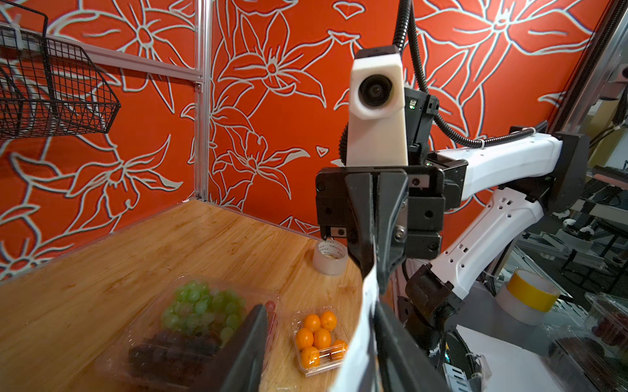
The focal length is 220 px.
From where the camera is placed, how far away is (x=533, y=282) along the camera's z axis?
55.5cm

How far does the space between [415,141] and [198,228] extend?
62.3cm

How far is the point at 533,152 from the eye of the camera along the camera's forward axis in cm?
31.6

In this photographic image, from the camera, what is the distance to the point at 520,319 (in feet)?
1.814

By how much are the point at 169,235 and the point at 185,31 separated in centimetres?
56.2

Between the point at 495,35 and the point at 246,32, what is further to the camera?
the point at 246,32

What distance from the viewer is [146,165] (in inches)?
25.10

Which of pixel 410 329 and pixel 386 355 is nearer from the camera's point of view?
pixel 386 355

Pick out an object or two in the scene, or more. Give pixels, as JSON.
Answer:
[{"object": "sheet", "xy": [360, 339]}]

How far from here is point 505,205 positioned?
0.365m

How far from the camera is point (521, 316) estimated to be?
55.2 cm

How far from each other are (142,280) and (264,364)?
13.06 inches

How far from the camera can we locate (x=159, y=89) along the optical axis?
2.032ft

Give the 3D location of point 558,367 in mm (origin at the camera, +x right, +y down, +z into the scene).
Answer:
(473, 328, 431)

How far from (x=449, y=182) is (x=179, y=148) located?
2.621ft

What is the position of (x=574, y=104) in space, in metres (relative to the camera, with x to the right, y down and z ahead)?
(0.611, -0.190, 0.520)

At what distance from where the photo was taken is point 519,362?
446 mm

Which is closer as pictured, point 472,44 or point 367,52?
point 367,52
